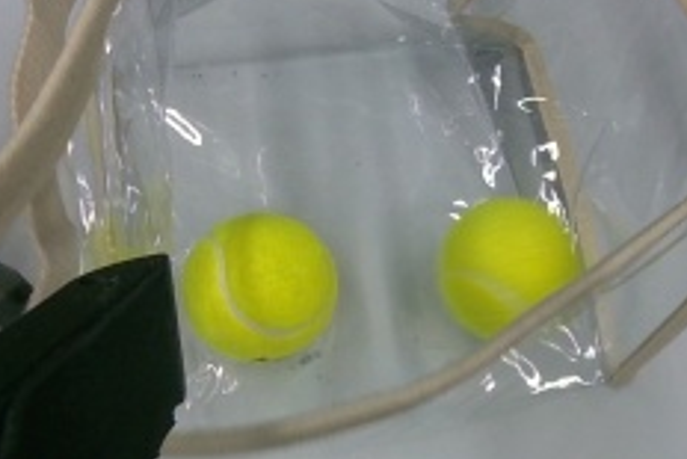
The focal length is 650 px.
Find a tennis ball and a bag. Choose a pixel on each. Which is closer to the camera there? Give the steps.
Tennis ball: pixel (262, 273), depth: about 26.5 cm
Bag: pixel (353, 93), depth: about 36.4 cm
Comparison: 26.5 < 36.4
Closer to the camera: tennis ball
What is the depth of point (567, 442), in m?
0.327
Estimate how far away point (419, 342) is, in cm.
33.0
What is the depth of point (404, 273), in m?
0.339
